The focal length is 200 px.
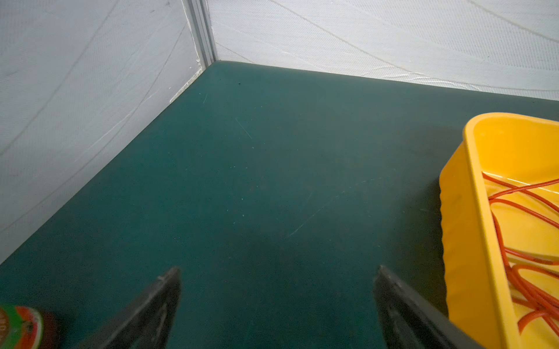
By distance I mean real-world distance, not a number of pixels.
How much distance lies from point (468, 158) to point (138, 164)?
0.337m

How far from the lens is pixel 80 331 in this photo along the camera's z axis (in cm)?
14.5

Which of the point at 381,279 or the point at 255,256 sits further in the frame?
the point at 255,256

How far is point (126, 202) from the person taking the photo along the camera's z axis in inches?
8.42

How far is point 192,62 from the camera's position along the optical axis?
1.349 feet

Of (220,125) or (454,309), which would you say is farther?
(220,125)

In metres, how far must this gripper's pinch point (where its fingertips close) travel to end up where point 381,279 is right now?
0.050

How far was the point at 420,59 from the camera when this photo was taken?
1.109 feet

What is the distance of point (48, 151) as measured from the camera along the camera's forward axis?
220 mm

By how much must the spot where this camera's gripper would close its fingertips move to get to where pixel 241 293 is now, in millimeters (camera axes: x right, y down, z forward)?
(-27, 44, 63)

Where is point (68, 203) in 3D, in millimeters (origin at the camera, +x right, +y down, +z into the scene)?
(-228, 36, 215)

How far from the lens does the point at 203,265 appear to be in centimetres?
17.2

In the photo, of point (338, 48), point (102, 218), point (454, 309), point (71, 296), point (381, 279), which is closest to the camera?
point (381, 279)

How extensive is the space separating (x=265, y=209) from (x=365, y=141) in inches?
6.31

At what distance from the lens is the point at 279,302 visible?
153 mm

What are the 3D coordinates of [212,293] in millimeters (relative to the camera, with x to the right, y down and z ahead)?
(-51, 95, 158)

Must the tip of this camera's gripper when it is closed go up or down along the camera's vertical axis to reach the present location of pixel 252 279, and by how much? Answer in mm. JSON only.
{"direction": "down", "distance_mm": 36}

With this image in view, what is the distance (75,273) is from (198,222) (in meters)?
0.107

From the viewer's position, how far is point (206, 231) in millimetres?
191

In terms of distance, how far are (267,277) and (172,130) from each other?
0.769 ft

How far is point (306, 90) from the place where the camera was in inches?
13.52

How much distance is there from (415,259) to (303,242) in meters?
0.096

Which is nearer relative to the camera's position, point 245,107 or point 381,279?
point 381,279

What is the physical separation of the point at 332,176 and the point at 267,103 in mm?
165

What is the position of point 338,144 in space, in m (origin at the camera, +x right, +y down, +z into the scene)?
(0.083, -0.029, 0.259)

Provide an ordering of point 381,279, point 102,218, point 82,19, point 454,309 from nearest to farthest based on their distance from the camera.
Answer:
point 381,279, point 454,309, point 102,218, point 82,19

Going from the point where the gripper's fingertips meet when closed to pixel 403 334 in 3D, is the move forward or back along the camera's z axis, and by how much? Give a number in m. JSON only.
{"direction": "back", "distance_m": 0.019}
